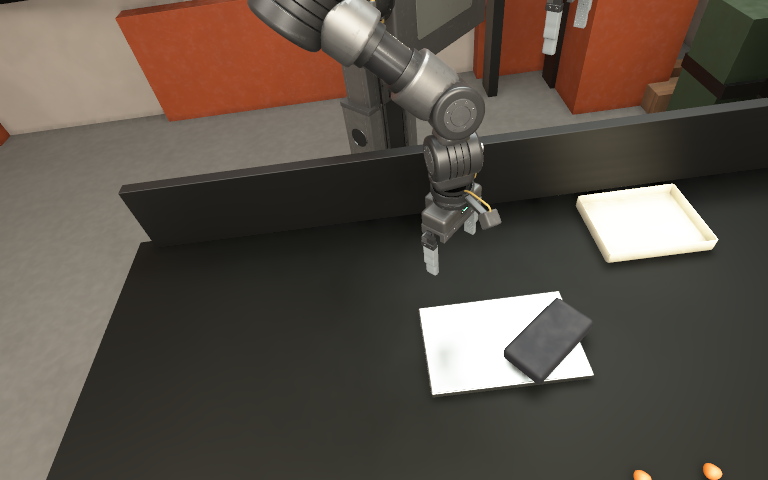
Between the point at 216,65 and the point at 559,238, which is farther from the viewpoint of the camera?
the point at 216,65

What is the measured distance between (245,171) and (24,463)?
151.1cm

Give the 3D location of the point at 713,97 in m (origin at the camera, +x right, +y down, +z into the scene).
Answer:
(1.521, -0.658, 2.096)

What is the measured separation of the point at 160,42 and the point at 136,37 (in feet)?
0.440

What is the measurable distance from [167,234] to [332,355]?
0.531 meters

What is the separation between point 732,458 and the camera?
2.223ft

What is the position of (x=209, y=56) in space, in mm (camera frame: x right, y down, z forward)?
(-1098, -1154, 2856)

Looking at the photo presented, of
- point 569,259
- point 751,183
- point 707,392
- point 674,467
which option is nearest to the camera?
point 674,467

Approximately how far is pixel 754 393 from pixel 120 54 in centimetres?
348.5

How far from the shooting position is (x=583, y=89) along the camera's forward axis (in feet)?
8.482

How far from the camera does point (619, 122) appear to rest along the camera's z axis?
0.967 meters

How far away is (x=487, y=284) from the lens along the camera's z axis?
939mm

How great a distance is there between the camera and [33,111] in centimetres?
316.0

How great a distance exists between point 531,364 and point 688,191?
2.076 feet

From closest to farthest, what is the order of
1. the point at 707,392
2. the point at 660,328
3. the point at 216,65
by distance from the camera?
the point at 707,392 → the point at 660,328 → the point at 216,65

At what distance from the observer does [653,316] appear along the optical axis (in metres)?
0.849

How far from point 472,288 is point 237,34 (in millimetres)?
2523

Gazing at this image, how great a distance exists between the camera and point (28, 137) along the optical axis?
3.231 meters

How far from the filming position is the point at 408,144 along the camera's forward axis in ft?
4.937

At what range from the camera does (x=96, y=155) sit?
2.972 meters

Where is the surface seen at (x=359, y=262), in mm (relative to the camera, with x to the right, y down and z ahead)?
(-55, 50, 1018)

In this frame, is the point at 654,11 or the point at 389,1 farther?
the point at 654,11

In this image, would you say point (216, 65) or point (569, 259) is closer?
point (569, 259)
